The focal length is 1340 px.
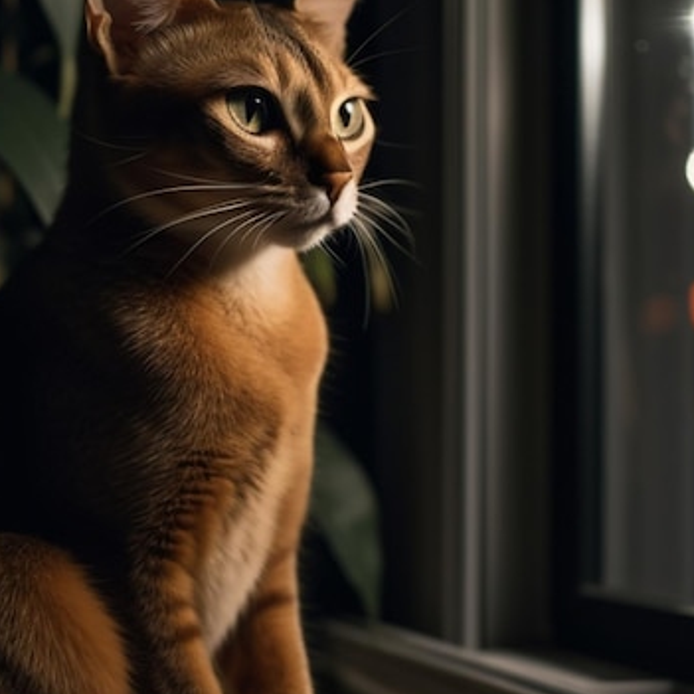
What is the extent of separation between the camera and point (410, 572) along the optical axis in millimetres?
1173

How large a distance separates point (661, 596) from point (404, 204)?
38 centimetres

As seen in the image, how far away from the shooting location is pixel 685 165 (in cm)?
122

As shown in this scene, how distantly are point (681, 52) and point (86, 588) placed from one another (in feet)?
2.30

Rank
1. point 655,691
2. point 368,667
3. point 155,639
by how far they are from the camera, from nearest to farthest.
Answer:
point 155,639 < point 655,691 < point 368,667

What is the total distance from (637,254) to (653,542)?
27 cm

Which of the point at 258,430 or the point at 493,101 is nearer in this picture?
the point at 258,430

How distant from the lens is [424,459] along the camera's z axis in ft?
3.78

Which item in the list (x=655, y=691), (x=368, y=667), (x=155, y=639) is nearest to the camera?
(x=155, y=639)

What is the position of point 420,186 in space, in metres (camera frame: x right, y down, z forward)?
(0.06, -0.13, 1.12)

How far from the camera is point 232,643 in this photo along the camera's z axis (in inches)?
33.1

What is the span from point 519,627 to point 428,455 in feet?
0.53

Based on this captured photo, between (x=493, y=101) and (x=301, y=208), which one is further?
(x=493, y=101)

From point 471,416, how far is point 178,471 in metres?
0.42

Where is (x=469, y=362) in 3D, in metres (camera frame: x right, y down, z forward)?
(0.10, 0.01, 1.11)

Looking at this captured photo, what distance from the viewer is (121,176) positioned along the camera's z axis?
31.3 inches

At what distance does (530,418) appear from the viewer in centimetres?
114

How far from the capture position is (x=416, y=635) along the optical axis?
1139 mm

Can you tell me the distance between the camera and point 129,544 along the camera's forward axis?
2.43ft

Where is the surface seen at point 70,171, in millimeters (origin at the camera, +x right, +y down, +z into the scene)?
(-176, -112, 849)

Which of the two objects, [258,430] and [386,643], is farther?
[386,643]

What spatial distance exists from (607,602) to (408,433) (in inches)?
9.0

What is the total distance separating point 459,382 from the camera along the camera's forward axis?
1.11 meters
